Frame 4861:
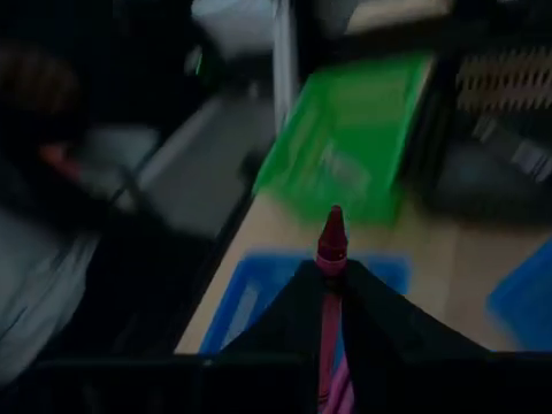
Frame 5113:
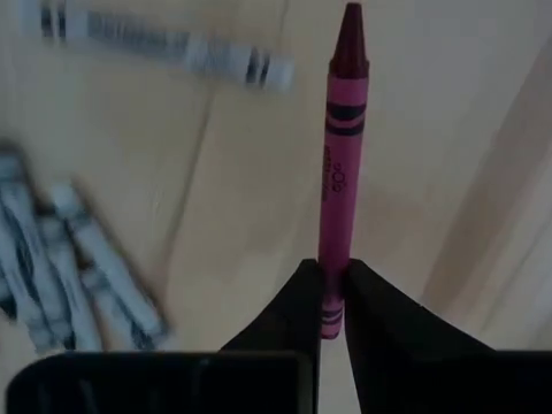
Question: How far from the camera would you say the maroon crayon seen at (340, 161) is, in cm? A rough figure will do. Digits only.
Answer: 8

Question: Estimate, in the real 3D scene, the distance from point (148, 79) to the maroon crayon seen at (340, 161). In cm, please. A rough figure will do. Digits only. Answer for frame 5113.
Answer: 8

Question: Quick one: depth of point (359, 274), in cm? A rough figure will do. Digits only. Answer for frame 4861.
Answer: 9

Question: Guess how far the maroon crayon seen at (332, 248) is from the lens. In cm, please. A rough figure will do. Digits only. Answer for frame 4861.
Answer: 10

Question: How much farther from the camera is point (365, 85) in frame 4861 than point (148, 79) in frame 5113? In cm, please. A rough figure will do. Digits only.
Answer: 23

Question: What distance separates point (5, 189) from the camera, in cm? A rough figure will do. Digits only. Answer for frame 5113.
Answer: 13

